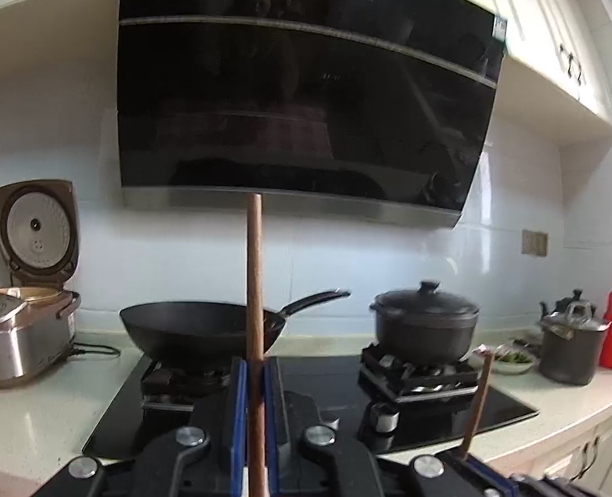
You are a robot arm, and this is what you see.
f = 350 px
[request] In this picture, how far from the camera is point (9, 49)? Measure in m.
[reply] 0.572 m
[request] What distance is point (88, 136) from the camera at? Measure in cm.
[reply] 79.6 cm
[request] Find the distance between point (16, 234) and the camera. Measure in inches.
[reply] 26.0 in
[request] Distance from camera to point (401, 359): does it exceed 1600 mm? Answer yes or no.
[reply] No
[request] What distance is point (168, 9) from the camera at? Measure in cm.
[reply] 54.6 cm
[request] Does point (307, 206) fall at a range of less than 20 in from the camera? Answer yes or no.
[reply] No
